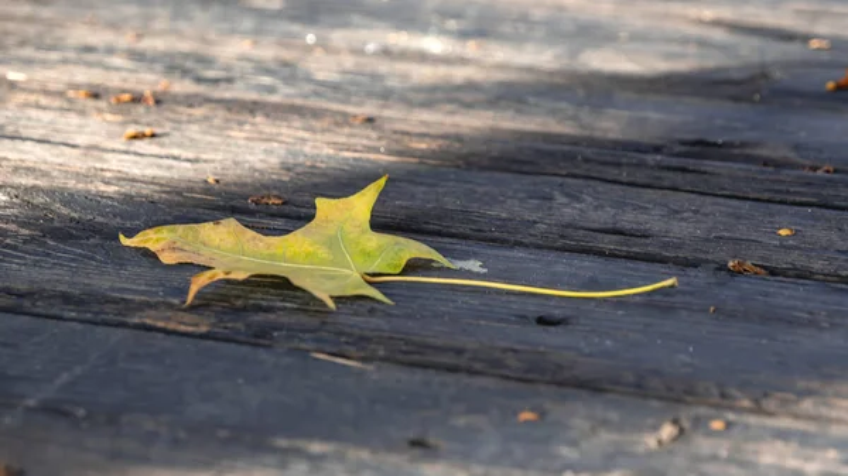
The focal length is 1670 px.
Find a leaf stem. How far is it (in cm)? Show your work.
Pixel: (529, 288)
Edge pixels: (362, 277), (676, 286)
Apparent size = sqrt((676 - 362)^2 + (286 - 277)^2) = 314 px
True size ≈ 9.2 cm
Distance = focal length * true size / apparent size = 1670 * 9.2 / 314 = 48.9 cm
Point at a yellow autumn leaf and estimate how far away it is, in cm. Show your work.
Pixel: (320, 253)
Edge pixels: (120, 236), (676, 283)
Apparent size = sqrt((676 - 120)^2 + (283 - 236)^2) = 558 px
True size ≈ 16.3 cm
Distance = focal length * true size / apparent size = 1670 * 16.3 / 558 = 48.8 cm
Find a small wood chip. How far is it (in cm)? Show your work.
Pixel: (339, 360)
Edge pixels: (310, 353), (371, 367)
Apparent size = sqrt((371 - 310)^2 + (367 - 353)^2) = 63 px
True size ≈ 1.6 cm
Distance = focal length * true size / apparent size = 1670 * 1.6 / 63 = 42.4 cm
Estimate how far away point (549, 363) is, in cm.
44.3
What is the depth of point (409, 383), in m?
0.43
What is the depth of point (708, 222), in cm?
56.1
